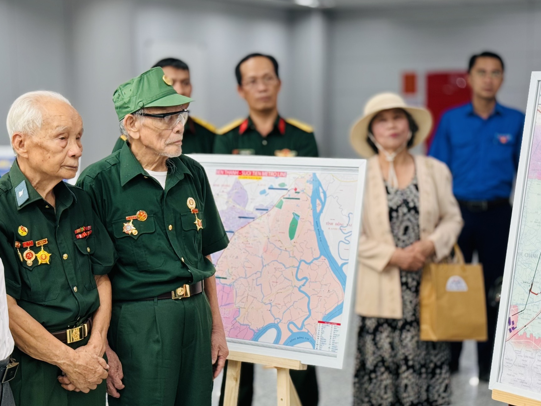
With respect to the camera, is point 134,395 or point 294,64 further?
point 294,64

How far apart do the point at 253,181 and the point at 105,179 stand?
2.46 feet

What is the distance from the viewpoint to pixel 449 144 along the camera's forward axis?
4.90 metres

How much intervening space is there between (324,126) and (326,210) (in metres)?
10.3

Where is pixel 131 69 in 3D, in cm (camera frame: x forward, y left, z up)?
(933, 167, 160)

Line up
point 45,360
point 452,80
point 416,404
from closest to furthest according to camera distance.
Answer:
point 45,360
point 416,404
point 452,80

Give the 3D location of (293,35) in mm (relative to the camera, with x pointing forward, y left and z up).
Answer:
(12870, -384, 2786)

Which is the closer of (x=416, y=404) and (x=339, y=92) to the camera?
(x=416, y=404)

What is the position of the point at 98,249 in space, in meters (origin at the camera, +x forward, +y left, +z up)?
(2.23, 0.49, -0.13)

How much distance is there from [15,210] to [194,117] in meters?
1.88

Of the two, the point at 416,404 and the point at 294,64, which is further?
the point at 294,64

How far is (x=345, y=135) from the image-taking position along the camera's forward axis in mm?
13011

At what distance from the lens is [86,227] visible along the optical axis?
2203 millimetres

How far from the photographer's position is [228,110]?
11.5 meters

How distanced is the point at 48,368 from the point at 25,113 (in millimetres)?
686

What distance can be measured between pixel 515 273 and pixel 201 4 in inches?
368

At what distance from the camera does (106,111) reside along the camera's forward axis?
30.4 ft

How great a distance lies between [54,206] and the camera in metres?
2.13

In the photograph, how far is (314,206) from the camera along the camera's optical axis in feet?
9.28

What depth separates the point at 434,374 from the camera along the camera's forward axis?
132 inches

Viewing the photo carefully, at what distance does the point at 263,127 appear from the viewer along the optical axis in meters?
3.64

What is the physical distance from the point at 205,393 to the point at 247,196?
822 millimetres

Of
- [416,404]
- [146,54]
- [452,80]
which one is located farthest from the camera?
[452,80]
